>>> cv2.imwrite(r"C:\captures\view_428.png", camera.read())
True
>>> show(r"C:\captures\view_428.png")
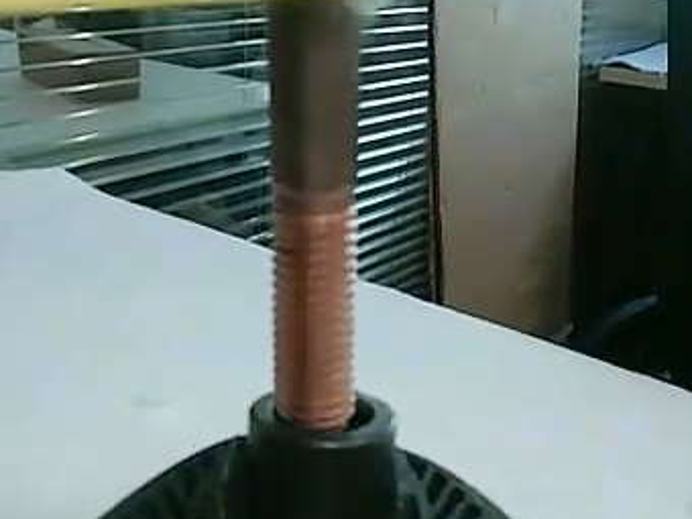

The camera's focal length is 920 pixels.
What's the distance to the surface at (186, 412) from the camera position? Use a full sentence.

Judging by eye, the surface at (186, 412) is 17.3 inches from the camera.

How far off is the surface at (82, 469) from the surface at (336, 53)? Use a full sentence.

The surface at (82, 469) lies at a distance from the surface at (336, 53) of about 12.9 inches.

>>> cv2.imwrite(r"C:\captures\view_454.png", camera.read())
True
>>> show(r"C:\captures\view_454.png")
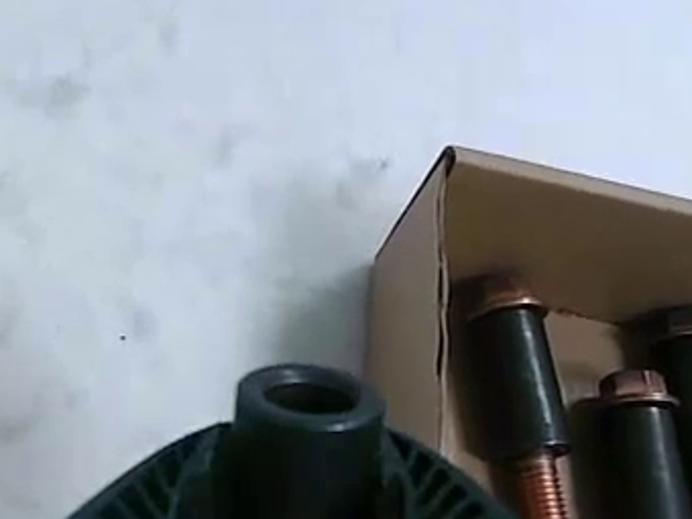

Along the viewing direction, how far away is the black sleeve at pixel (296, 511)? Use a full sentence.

The depth of the black sleeve at pixel (296, 511) is 4.7 inches.

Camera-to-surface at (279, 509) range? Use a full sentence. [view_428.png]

The surface at (279, 509) has a depth from the camera of 4.7 inches.

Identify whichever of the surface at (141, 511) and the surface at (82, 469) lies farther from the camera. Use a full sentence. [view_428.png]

Of the surface at (141, 511) and the surface at (82, 469), the camera is farther from the surface at (82, 469).

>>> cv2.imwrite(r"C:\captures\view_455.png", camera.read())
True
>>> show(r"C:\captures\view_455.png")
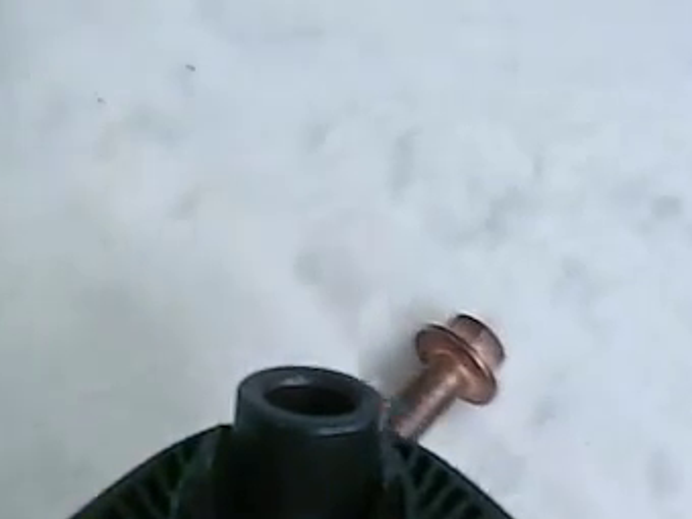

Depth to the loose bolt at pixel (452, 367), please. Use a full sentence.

The distance between the lens and the loose bolt at pixel (452, 367) is 7.3 inches.

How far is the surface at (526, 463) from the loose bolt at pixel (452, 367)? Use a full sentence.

Measured point to point, the surface at (526, 463) and the loose bolt at pixel (452, 367) are 1.1 inches apart.

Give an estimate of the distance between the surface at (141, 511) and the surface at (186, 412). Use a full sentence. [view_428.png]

From the surface at (141, 511) to the surface at (186, 412) it is 13.2 inches.

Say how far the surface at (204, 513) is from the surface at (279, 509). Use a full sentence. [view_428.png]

The segment joining the surface at (204, 513) and the surface at (279, 509) has a length of 0.5 inches.

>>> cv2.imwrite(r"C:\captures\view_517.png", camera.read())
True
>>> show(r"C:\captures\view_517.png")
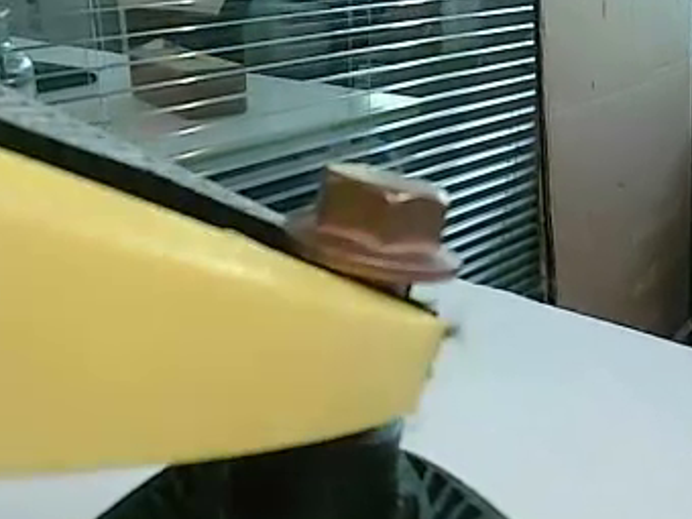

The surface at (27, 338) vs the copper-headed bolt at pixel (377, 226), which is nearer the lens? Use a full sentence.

When the surface at (27, 338) and the copper-headed bolt at pixel (377, 226) are compared by distance to the camera, the closer is the surface at (27, 338).

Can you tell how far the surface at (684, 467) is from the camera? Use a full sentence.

From the viewpoint of this photo, the surface at (684, 467) is 16.3 inches away.

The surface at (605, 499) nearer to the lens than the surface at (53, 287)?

No

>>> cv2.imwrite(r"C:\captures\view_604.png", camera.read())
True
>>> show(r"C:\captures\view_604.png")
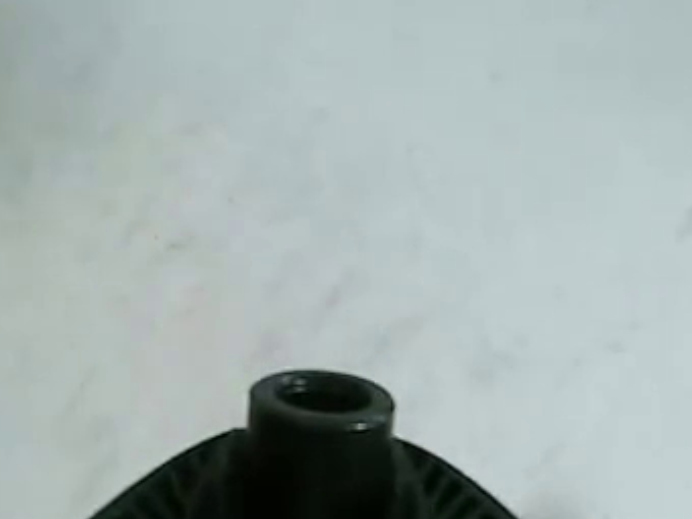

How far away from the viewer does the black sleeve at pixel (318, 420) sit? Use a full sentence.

From the viewpoint of this photo, the black sleeve at pixel (318, 420) is 4.8 inches away.

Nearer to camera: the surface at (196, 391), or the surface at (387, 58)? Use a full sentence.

Of the surface at (196, 391) and the surface at (387, 58), nearest the camera position is the surface at (196, 391).

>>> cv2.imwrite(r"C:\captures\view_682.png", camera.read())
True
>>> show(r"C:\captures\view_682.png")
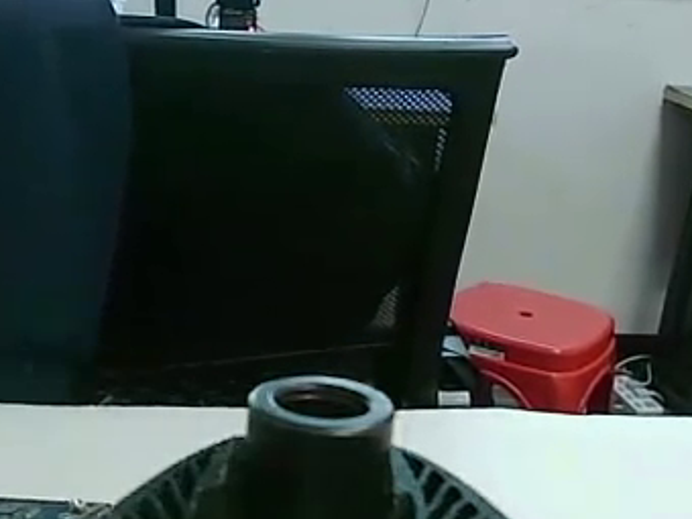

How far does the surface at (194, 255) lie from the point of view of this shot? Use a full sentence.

The distance between the lens and the surface at (194, 255) is 29.1 inches.

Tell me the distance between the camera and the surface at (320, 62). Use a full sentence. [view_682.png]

The z-distance from the camera to the surface at (320, 62) is 26.7 inches.

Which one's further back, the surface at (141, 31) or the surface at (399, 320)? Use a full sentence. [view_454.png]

When the surface at (141, 31) and the surface at (399, 320) are compared by camera distance, the farther is the surface at (141, 31).

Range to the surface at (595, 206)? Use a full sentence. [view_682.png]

The range from the camera to the surface at (595, 206) is 103.5 inches.

